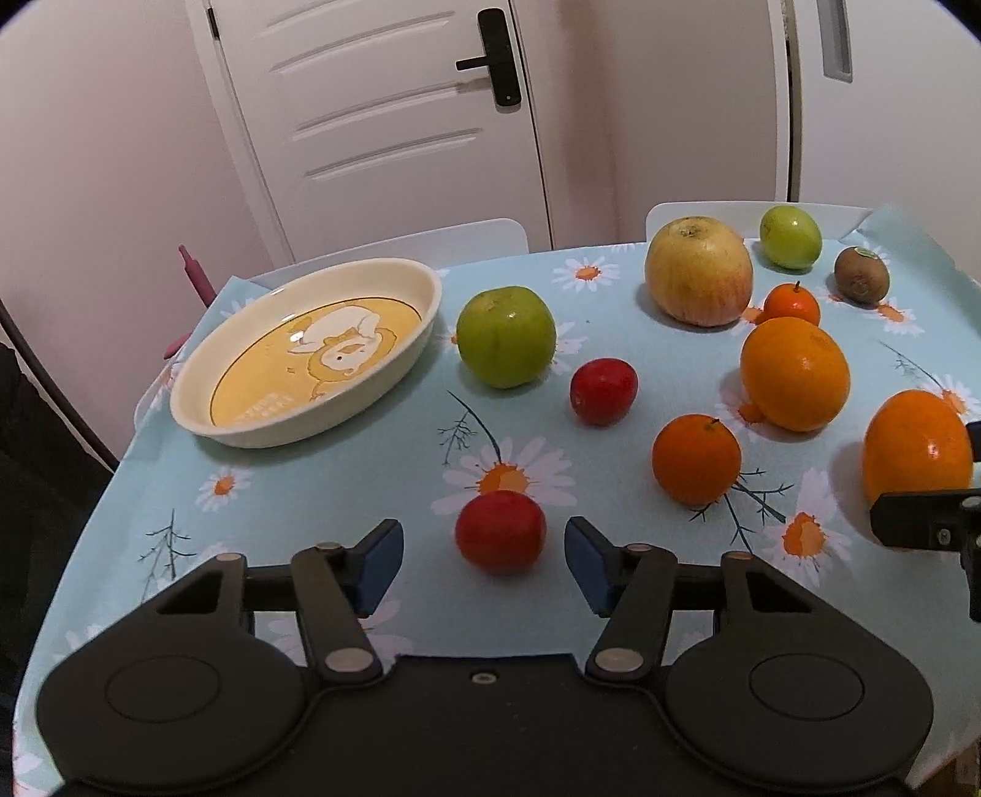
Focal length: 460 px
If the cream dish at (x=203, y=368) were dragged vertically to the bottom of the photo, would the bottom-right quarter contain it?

No.

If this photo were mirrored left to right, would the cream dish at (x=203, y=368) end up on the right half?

Yes.

